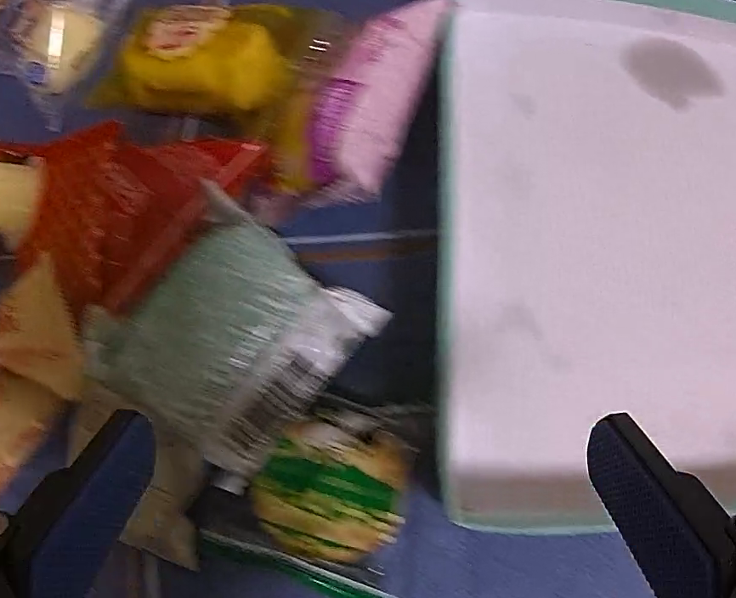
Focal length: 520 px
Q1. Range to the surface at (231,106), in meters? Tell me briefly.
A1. The surface at (231,106) is at a depth of 0.206m.

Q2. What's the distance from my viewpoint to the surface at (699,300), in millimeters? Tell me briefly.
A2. The surface at (699,300) appears at a camera distance of 178mm.

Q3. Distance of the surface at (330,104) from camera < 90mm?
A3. no

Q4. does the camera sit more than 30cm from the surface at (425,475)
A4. no

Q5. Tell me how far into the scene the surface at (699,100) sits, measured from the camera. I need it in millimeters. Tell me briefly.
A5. From where the picture was taken, the surface at (699,100) is about 203mm away.

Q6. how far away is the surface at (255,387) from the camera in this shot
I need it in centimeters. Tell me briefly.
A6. The estimated depth of the surface at (255,387) from the camera is 13.8cm.

